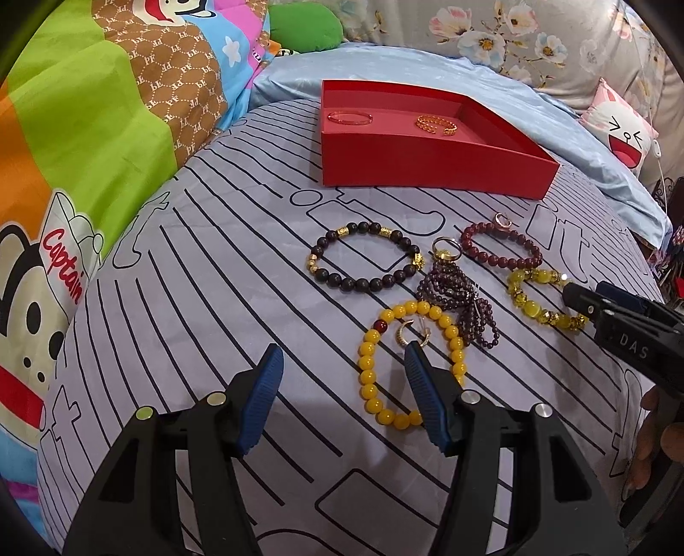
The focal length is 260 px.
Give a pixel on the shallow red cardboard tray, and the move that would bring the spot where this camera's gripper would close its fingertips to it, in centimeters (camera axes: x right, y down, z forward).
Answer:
[428,171], offset (7.2, -12.3, 6.7)

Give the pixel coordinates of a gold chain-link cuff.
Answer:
(436, 124)

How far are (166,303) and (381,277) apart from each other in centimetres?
13.8

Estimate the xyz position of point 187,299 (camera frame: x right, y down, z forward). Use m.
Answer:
(-0.096, 0.013, 0.143)

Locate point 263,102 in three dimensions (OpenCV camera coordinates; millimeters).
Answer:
(-146, -325, 391)

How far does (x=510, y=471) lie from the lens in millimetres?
86

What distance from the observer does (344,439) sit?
0.103m

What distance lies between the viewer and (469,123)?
331 millimetres

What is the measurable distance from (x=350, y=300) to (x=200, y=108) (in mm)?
317

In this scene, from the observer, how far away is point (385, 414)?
108 mm

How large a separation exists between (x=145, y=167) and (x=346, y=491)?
311mm

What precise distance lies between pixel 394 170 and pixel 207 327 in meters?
0.176

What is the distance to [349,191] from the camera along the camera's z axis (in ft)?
0.679

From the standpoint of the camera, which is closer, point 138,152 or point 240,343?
point 240,343

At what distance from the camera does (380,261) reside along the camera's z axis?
0.165m

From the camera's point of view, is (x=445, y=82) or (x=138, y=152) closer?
(x=138, y=152)

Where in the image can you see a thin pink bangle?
(351,117)

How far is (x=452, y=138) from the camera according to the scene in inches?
11.68

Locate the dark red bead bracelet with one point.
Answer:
(500, 248)

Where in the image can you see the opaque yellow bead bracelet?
(406,364)

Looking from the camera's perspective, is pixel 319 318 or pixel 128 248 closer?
pixel 319 318

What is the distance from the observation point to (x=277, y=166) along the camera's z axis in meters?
0.233
